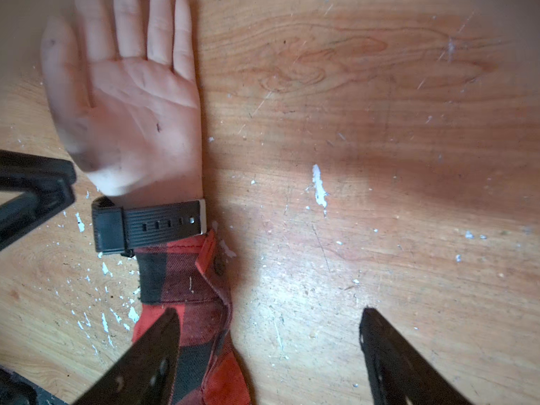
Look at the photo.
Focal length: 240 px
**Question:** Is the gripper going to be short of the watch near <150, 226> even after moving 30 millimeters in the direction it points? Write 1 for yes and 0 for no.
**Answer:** 1

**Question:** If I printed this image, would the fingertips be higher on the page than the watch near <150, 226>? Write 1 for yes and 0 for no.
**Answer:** 0

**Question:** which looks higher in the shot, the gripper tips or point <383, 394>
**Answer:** the gripper tips

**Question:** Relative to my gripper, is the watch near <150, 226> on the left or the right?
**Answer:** left

